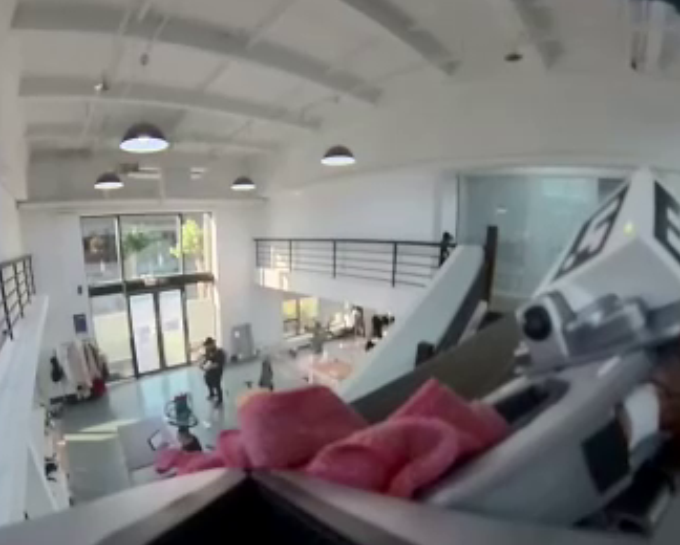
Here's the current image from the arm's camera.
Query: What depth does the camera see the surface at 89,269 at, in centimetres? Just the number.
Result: 553.7
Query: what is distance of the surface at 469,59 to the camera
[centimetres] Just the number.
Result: 433.2
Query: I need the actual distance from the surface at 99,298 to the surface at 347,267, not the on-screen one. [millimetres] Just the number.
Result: 5636
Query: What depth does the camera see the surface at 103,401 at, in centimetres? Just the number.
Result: 526.6
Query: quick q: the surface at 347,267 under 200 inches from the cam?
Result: nope
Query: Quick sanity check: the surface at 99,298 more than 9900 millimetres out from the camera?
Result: nope
